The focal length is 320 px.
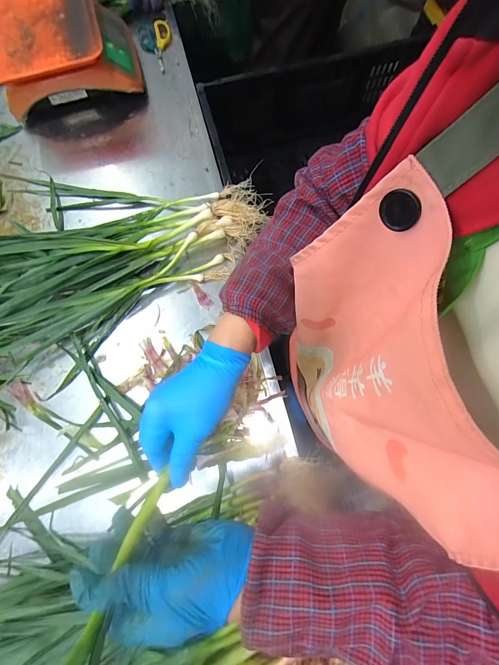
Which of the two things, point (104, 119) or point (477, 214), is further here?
point (104, 119)

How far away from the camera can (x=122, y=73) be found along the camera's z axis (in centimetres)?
58.4

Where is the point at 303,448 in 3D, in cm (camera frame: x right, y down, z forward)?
(8.3, 17.4, 49.0)

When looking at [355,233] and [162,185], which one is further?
[162,185]

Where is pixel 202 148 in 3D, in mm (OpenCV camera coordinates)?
(-93, -368, 615)

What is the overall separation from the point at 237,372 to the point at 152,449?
104 millimetres

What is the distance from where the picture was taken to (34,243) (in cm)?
54.9

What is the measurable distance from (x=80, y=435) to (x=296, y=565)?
408mm

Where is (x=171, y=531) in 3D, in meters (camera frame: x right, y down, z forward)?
(-0.072, 0.183, 0.308)

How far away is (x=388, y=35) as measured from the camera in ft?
3.930

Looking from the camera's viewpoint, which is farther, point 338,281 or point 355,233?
point 338,281

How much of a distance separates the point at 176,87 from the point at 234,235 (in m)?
0.371

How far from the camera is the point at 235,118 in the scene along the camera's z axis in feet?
2.172

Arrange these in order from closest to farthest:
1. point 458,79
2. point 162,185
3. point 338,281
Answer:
point 458,79, point 338,281, point 162,185

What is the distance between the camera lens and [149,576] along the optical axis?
0.810 ft

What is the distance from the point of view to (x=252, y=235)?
54.9 cm

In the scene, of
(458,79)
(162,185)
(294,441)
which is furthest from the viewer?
(162,185)

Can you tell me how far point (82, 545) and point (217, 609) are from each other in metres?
0.362

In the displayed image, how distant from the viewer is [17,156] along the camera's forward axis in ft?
2.123

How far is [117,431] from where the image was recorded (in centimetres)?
52.3

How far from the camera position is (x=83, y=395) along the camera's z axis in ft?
1.753

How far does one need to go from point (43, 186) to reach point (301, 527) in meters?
0.720

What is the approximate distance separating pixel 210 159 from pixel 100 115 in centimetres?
25.8
